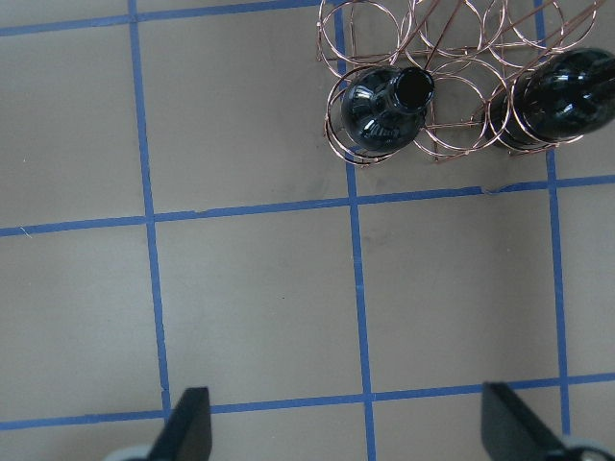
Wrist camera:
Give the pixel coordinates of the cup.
can't see any cup
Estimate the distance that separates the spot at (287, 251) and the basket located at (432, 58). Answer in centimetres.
28
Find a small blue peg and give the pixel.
small blue peg not found
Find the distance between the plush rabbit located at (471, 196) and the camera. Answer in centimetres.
can't see any plush rabbit
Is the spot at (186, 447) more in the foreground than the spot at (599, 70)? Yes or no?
yes
